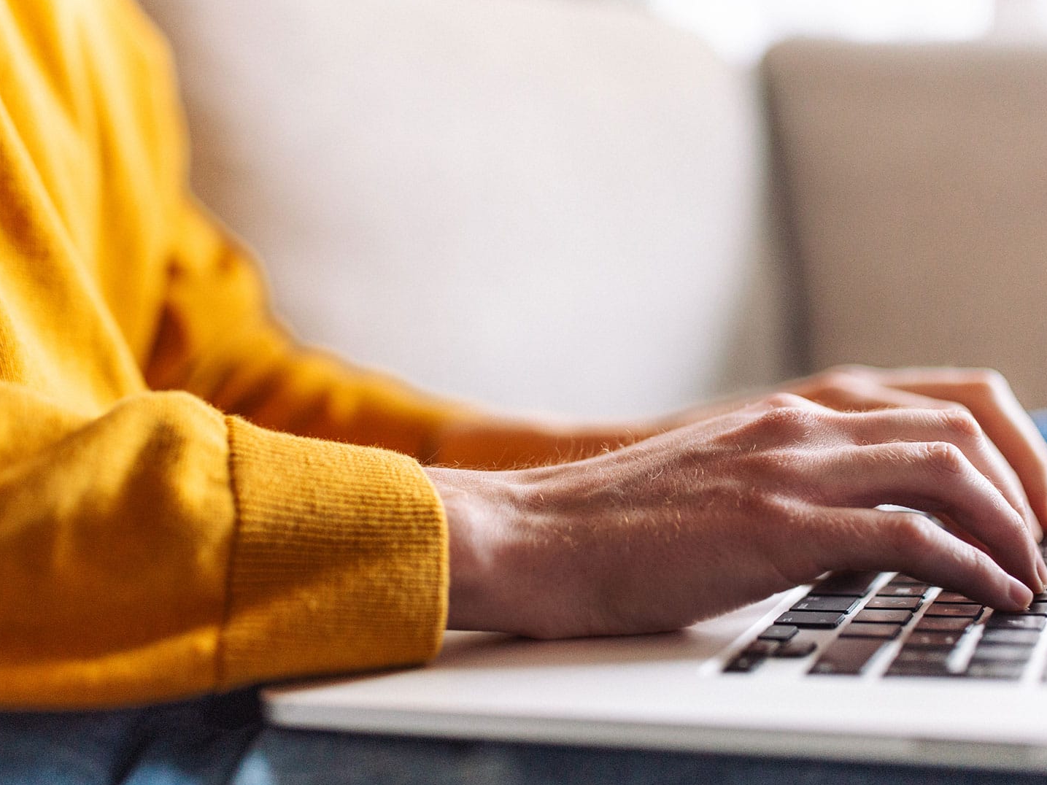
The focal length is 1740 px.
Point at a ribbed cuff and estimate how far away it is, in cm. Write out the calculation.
Location: (330, 559)
Endpoints: (316, 439), (341, 670)
Size in the image = √((341 - 316)² + (670 - 439)²) = 232 px
Physical size ≈ 5.5 cm
Distance from the camera = focal length × physical size / size in the image = 1740 × 5.5 / 232 = 41.2 cm
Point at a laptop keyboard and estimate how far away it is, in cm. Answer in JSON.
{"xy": [980, 637], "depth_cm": 43.0}
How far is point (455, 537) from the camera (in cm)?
42.7
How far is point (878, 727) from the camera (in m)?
0.37
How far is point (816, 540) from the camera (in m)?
0.43
